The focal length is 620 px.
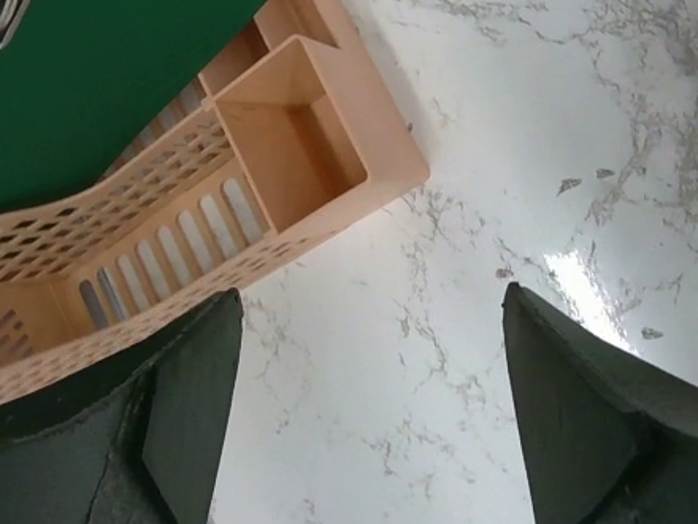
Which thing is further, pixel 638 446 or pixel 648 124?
pixel 648 124

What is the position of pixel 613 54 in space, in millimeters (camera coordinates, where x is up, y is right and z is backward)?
(111, 141, -320)

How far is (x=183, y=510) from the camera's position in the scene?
0.11 metres

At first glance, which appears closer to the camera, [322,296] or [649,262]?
[649,262]

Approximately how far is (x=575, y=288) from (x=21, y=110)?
29.4cm

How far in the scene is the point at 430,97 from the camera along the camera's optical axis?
1.207 feet

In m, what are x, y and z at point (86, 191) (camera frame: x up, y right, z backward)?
(0.042, -0.156, -0.375)

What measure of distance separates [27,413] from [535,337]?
0.09 metres

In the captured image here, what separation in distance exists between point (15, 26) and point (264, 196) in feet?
0.46

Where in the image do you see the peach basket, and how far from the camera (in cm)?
[257, 173], 33.4 cm

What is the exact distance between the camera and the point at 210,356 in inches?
4.84

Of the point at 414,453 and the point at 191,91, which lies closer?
the point at 191,91

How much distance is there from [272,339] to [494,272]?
166 mm

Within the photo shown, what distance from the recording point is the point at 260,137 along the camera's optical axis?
35.3cm

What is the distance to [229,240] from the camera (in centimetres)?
44.6

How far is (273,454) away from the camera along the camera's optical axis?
456 millimetres

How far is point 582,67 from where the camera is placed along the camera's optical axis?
1.074 ft

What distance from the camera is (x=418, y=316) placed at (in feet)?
1.29
